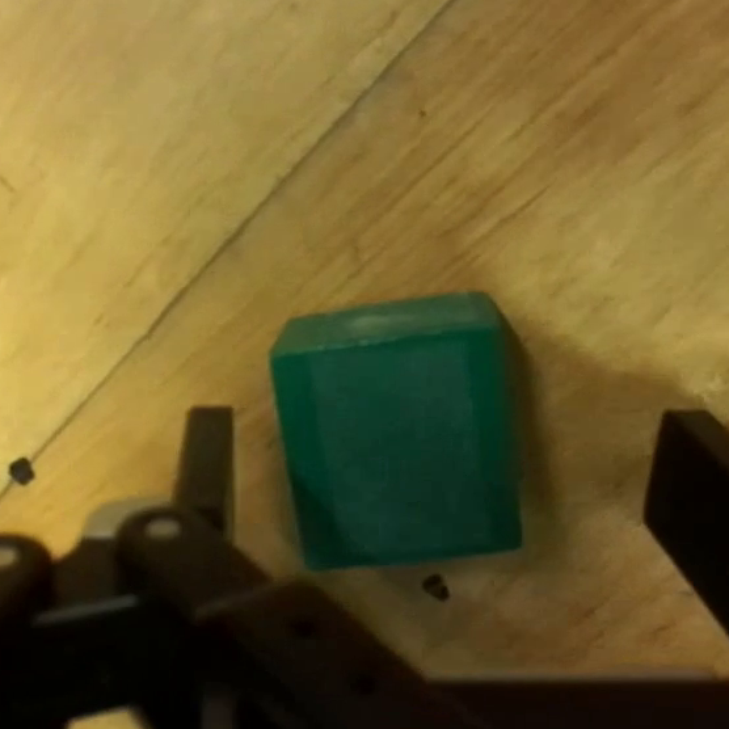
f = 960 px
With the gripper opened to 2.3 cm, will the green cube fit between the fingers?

no

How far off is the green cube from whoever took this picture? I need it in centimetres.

Approximately 14.6 cm.

